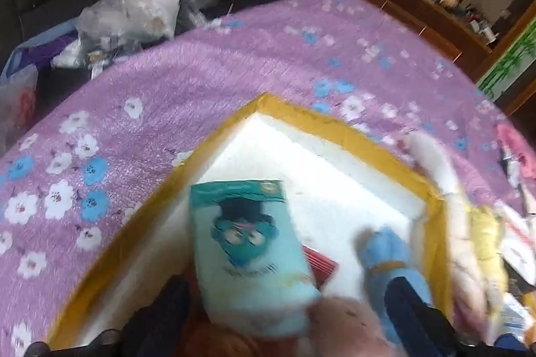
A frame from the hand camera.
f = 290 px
Prompt: In a mirrored, selfie-style preview of this shot, which way from the pink plush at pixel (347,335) is the teal tissue pack: right or left?
Response: right

Prompt: If the teal tissue pack were moved to the other side of the pink plush, which way would it travel in the picture, right or left?
Response: right

Prompt: Once the photo is flipped left to right, which side of the frame holds the blue cloth at pixel (384,247), left or right?
Response: left

